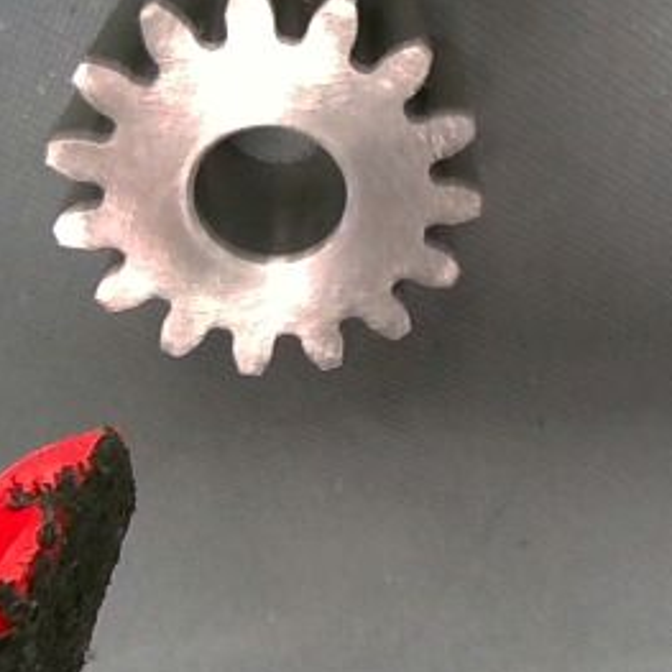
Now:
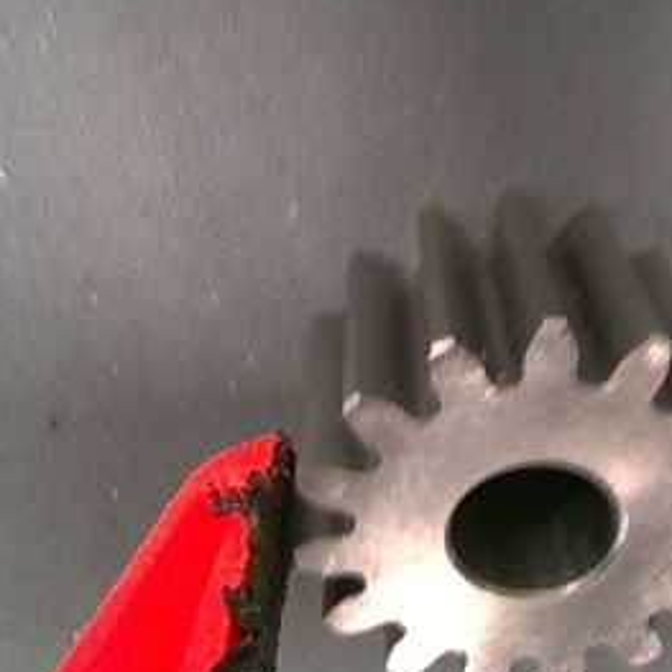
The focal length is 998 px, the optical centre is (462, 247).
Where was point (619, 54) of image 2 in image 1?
out of view
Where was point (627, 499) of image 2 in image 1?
[346, 158]
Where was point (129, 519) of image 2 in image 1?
out of view
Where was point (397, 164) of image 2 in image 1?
out of view
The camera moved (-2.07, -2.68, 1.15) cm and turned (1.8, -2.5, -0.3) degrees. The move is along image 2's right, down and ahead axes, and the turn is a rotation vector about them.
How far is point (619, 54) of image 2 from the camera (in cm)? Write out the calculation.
Match in image 1: out of view, so can't triangulate
Depth by eye ≈ 9.2 cm
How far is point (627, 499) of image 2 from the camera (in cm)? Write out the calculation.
Match in image 1: (346, 158)
Lens distortion: small
Corrected for the turn = (346, 158) rotated by (-1.8, 2.5, 0.3) degrees = (391, 189)
Disparity in y = 189 - 499 = -310 px
Pixels from centre = 189 - 247 = -58 px
Depth = (focal length * move down - pixels from centre * move ahead) / disparity = (998 * (-2.68) - (-58) * 1.15) / (-310) = (-2674.64 - (-66.7)) / (-310) = -2607.94 / (-310) = 8.4 cm
